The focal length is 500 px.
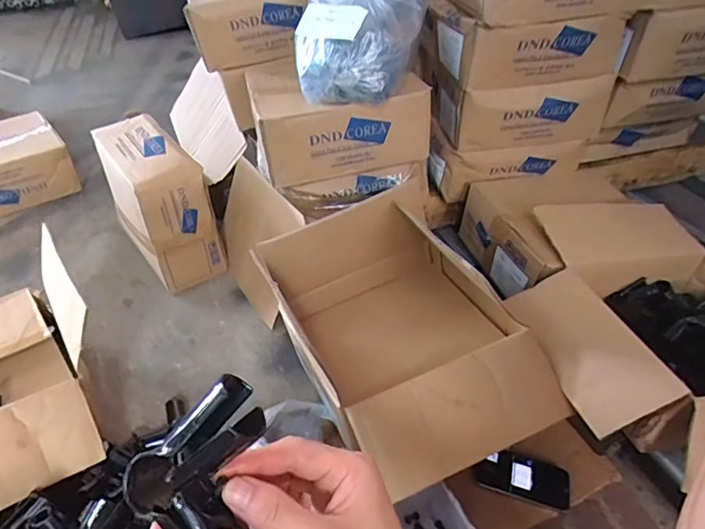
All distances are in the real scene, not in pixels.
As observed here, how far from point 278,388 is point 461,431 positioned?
1.240 ft

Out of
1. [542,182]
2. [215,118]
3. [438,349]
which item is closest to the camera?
[438,349]

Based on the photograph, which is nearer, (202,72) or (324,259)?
(324,259)

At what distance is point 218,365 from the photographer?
0.972 meters

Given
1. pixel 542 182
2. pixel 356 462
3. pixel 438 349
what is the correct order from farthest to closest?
pixel 542 182, pixel 438 349, pixel 356 462

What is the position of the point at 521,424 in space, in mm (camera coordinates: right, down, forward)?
(233, 220, 687)

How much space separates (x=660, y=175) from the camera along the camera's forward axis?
1.233 metres

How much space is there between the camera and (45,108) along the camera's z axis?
6.938 ft

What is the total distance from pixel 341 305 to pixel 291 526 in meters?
0.664

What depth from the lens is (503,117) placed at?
0.983m

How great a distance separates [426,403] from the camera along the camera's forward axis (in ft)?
2.286

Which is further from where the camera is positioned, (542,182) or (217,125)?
(217,125)

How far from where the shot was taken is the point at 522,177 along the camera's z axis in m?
1.084

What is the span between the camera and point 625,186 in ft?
4.059

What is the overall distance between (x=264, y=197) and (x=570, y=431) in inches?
28.85

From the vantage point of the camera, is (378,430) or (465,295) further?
(465,295)

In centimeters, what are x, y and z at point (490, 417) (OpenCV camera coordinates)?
(19.2, 21.3, 69.1)

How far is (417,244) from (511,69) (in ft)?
1.205

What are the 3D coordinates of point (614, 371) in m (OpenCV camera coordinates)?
(0.373, 0.152, 0.709)

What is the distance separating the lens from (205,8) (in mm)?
1058

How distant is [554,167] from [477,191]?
0.197 meters

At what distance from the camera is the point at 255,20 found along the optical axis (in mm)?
1079

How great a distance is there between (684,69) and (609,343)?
599mm
